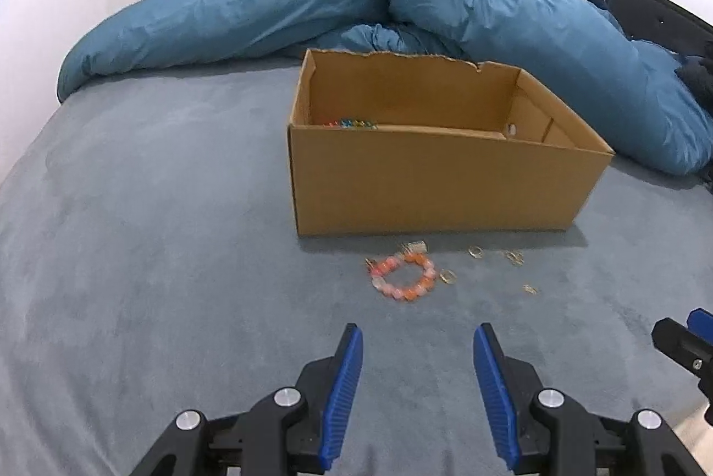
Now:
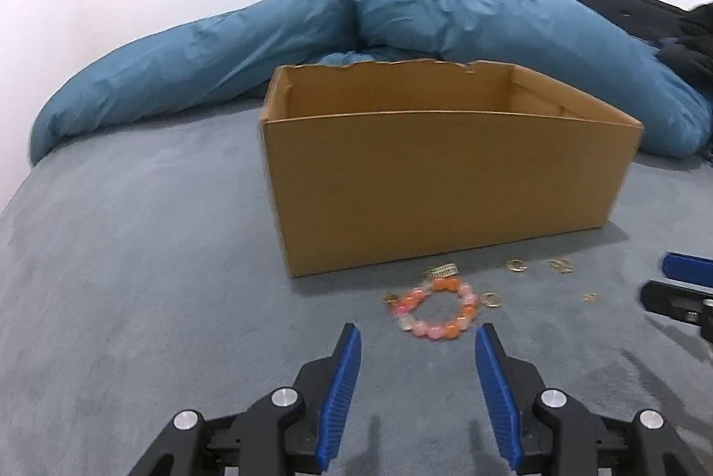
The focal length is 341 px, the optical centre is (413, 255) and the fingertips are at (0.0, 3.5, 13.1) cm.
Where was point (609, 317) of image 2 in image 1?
[541, 308]
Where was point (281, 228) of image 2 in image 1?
[294, 202]
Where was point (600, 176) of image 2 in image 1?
[564, 191]
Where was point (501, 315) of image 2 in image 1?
[451, 289]
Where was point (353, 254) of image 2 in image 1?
[348, 225]
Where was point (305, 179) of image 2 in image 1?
[317, 169]
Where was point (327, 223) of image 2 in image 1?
[330, 201]
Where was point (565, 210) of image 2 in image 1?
[532, 214]
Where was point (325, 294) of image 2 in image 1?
[322, 253]
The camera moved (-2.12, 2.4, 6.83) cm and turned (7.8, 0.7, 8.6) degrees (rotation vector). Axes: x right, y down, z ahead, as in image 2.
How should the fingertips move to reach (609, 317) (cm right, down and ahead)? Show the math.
Same point in image 1: (541, 308)
Lens distortion: too large to triangulate
Depth ≈ 21.7 cm
Right of the camera ≈ 14.4 cm
Down from the camera ≈ 4.6 cm
Offset = (right, down, depth) − fingertips = (14.4, 4.6, 21.7) − (0.0, 3.5, 13.1) = (14.4, 1.1, 8.6) cm
Between the fingers? no
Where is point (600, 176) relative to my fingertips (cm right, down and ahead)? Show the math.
Same point in image 1: (564, 191)
Lens distortion: too large to triangulate
Depth ≈ 25.6 cm
Right of the camera ≈ 16.1 cm
Down from the camera ≈ -6.8 cm
Offset = (right, down, depth) − fingertips = (16.1, -6.8, 25.6) − (0.0, 3.5, 13.1) = (16.1, -10.3, 12.5) cm
Between the fingers? no
